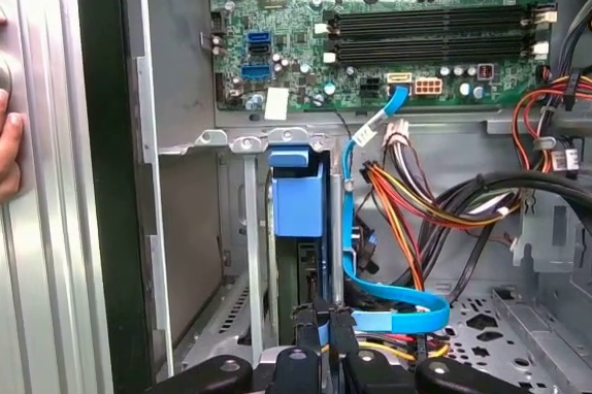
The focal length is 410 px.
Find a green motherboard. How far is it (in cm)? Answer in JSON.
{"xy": [335, 11], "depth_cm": 29.8}
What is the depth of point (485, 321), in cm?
29.1
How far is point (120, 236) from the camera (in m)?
0.178
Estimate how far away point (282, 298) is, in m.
0.194
